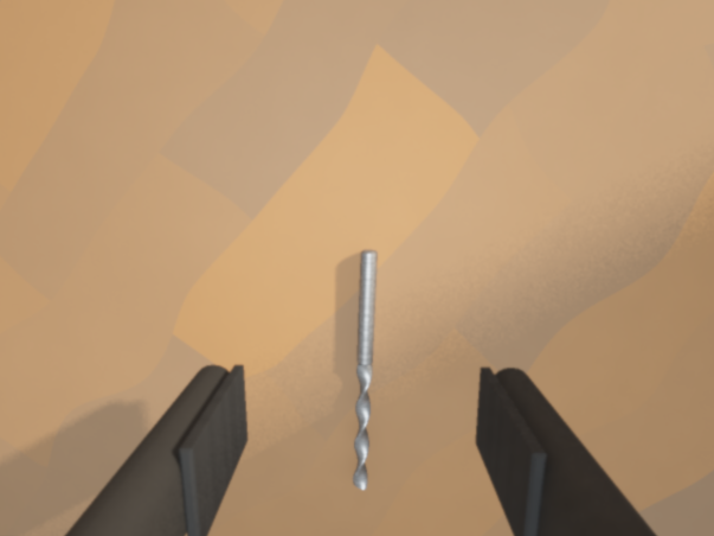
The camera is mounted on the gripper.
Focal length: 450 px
Query: Guess how far the point at (76, 127) is from the lens. [cm] Reply in plain English.
Result: The point at (76, 127) lies at roughly 10.3 centimeters from the camera.
Query: Estimate the camera's range to the point at (514, 350). [cm] Reply in plain English.
Result: Measured from the camera, the point at (514, 350) is 11.0 centimeters away.
Query: Work out how far the point at (174, 208) is from the point at (76, 127). [cm] Reply in plain English.
Result: Straight-line distance, the point at (174, 208) to the point at (76, 127): 2.8 centimeters.
Query: What's the z-distance of the point at (261, 146) from the camera? [cm] Reply in plain English.
Result: The z-distance from the camera to the point at (261, 146) is 10.3 centimeters.
Query: Depth estimate for the point at (68, 46), please. [cm] Reply in plain English.
Result: In camera coordinates, the point at (68, 46) has a depth of 10.0 centimeters.
